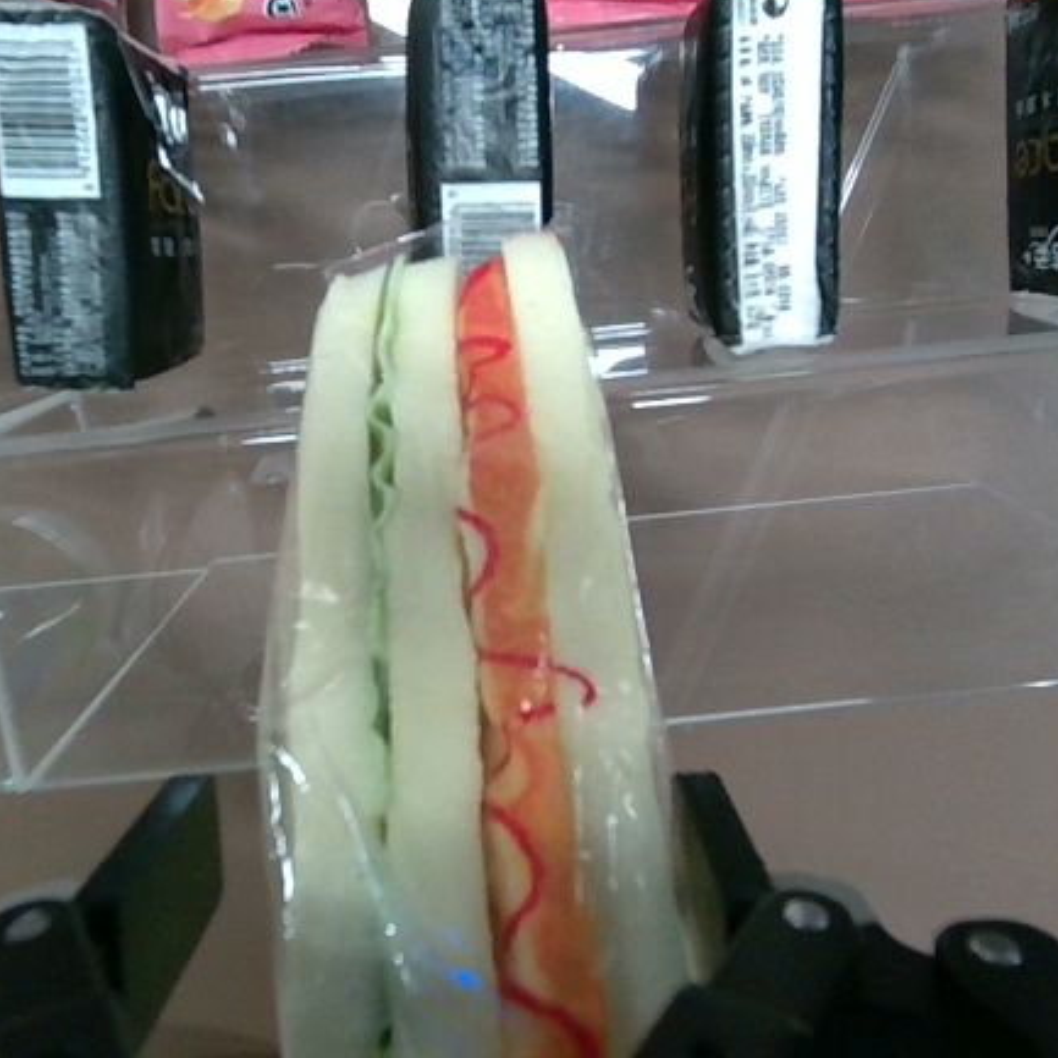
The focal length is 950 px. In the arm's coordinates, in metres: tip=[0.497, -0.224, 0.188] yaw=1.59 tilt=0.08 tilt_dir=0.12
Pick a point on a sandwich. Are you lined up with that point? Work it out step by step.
Sandwich: at (465, 692)
Where the gripper would land: (452, 796)
Offset right in the image ≈ 0.004 m
Offset up in the image ≈ 0.027 m
Image right, in the arm's axes = (cos(yaw), sin(yaw)) = (cos(1.59), sin(1.59)) = (-0.019, 1.000)
Image up, in the arm's axes = (-sin(yaw), cos(yaw)) = (-1.000, -0.019)
Move = offset right · image right + offset up · image up = 0.004 · (-0.019, 1.000) + 0.027 · (-1.000, -0.019) = (-0.027, 0.003) m
New position = tip + move = (0.497, -0.224) + (-0.027, 0.003) = (0.470, -0.221) m
Distance to move = √((-0.027)² + 0.003²) = 0.027 m
Lined up (within 0.02 m)? 0.027 ≥ 0.02, so no
